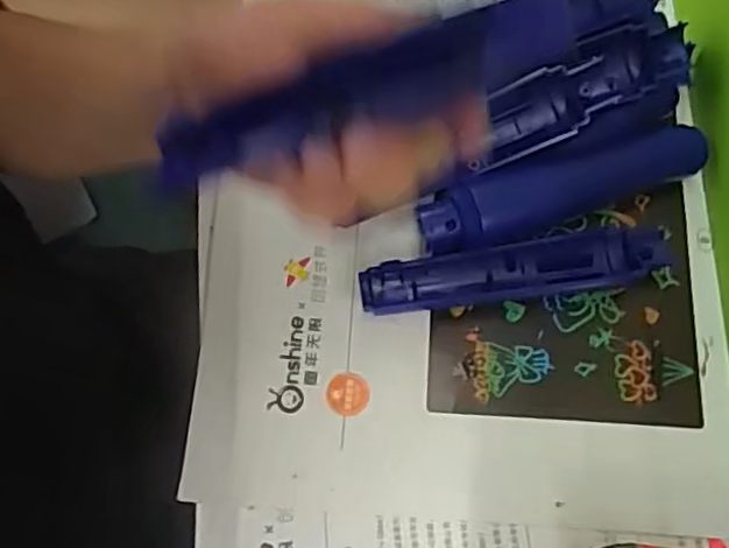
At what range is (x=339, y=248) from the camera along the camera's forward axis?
1.316 ft

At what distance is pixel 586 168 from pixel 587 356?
4.08 inches

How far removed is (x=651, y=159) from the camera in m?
0.398

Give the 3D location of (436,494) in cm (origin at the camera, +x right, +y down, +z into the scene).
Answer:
(3.7, 11.4, 36.3)

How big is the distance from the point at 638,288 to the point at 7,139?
34.7 centimetres

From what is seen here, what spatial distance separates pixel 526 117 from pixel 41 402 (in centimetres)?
34.0

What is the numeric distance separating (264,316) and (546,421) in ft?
0.531

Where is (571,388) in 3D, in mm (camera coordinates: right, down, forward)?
(111, 62, 379)

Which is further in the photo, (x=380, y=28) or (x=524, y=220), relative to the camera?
(x=524, y=220)

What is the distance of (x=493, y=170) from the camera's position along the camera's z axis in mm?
381

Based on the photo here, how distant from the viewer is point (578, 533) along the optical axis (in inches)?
14.03

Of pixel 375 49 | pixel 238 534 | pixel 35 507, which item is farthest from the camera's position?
pixel 35 507

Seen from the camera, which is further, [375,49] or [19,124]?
[19,124]

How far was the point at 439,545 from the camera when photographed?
0.357 m

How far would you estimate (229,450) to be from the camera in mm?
370

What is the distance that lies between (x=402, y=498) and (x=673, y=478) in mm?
139

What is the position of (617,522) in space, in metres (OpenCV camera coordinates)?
(0.128, 0.126, 0.356)

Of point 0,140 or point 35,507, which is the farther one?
point 35,507

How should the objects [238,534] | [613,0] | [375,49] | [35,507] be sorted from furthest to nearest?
[35,507] > [613,0] > [238,534] > [375,49]

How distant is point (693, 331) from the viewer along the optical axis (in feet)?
1.270

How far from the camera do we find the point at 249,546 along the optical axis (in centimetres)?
35.4

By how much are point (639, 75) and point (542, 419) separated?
0.652 ft

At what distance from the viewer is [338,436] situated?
0.371 m
